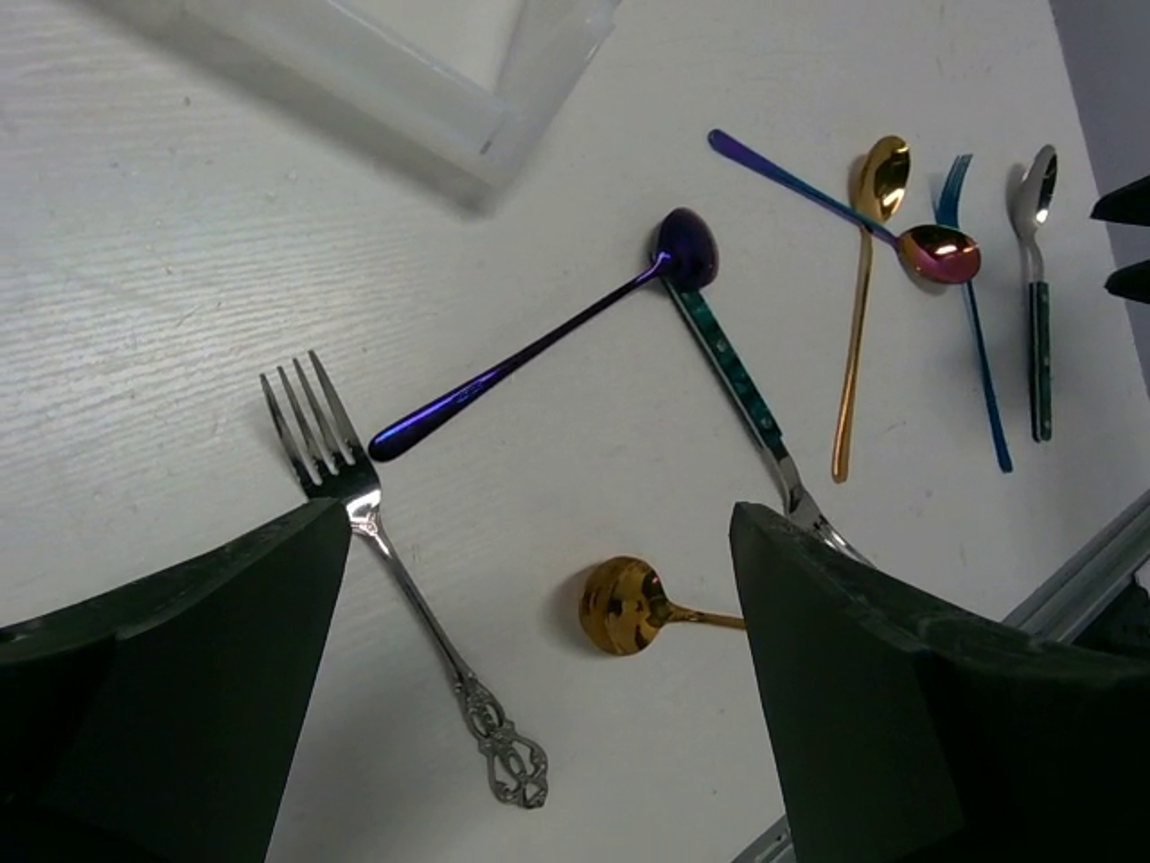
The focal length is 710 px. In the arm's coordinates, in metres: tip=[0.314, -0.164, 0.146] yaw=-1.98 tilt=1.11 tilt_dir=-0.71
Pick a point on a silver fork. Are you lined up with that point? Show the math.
Silver fork: pixel (345, 475)
Going straight down, the gripper lands at: (364, 524)
Error right in the picture ≈ -0.008 m
Error up in the picture ≈ 0.017 m
Picture right, in the arm's axes = (cos(yaw), sin(yaw)) = (cos(-1.98), sin(-1.98)) = (-0.398, -0.917)
Picture up, in the arm's axes = (-sin(yaw), cos(yaw)) = (0.917, -0.398)
Move = error right * picture right + error up * picture up = -0.008 * (-0.398, -0.917) + 0.017 * (0.917, -0.398) = (0.019, 0.001) m
Target = tip + move = (0.314, -0.164) + (0.019, 0.001) = (0.333, -0.163) m
Length of the move = sqrt(0.019^2 + 0.001^2) = 0.019 m
Lined up (within 0.02 m)? 0.019 < 0.02, so yes
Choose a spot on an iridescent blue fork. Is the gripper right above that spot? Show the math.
Iridescent blue fork: pixel (947, 202)
Going straight down, the gripper lands at: (364, 524)
Error right in the picture ≈ 0.370 m
Error up in the picture ≈ 0.216 m
Picture right, in the arm's axes = (cos(yaw), sin(yaw)) = (cos(-1.98), sin(-1.98)) = (-0.398, -0.917)
Picture up, in the arm's axes = (-sin(yaw), cos(yaw)) = (0.917, -0.398)
Move = error right * picture right + error up * picture up = 0.370 * (-0.398, -0.917) + 0.216 * (0.917, -0.398) = (0.051, -0.425) m
Target = tip + move = (0.314, -0.164) + (0.051, -0.425) = (0.365, -0.589) m
Length of the move = sqrt(0.051^2 + (-0.425)^2) = 0.428 m
Lined up (within 0.02 m)? 0.428 >= 0.02, so no
